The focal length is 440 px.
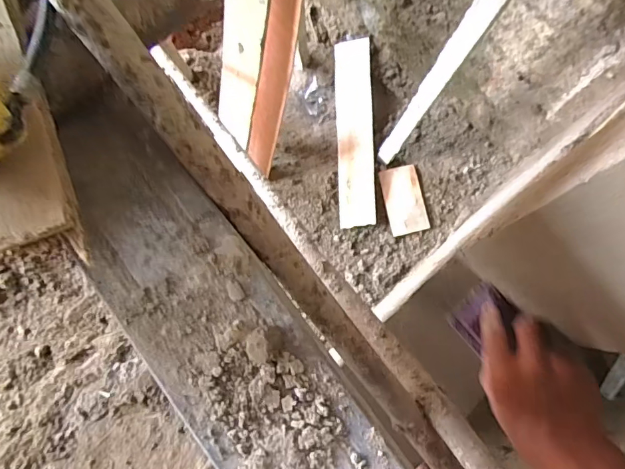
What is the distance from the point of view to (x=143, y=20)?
0.743 feet

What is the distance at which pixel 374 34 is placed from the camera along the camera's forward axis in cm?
117.0

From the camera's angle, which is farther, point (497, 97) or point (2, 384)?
point (2, 384)

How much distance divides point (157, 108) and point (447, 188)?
1.033m

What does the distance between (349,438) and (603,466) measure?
0.235 meters

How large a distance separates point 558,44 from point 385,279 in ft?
2.105

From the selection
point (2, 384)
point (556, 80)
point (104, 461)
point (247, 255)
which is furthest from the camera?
point (2, 384)

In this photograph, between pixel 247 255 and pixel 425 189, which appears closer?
pixel 247 255

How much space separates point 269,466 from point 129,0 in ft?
0.756

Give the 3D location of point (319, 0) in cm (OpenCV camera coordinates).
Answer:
(2.5, -65.1, 123.9)

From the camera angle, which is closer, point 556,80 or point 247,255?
point 247,255

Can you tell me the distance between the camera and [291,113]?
1.276 metres

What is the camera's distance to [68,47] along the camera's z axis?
0.223 metres

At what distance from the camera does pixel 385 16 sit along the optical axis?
1058 mm

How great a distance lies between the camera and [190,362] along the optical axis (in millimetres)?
224

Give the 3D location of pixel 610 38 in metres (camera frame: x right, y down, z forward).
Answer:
(0.472, -0.311, 0.650)

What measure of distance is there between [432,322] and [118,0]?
15.27 inches

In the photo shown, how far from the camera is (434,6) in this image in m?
0.900

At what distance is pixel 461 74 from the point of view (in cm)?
99.5

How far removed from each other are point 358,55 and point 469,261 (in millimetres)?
906

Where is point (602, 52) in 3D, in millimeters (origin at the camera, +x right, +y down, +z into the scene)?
(471, -295, 668)

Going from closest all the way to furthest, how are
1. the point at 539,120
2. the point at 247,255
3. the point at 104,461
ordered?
the point at 247,255 → the point at 539,120 → the point at 104,461

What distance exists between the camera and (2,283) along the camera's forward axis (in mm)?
1298
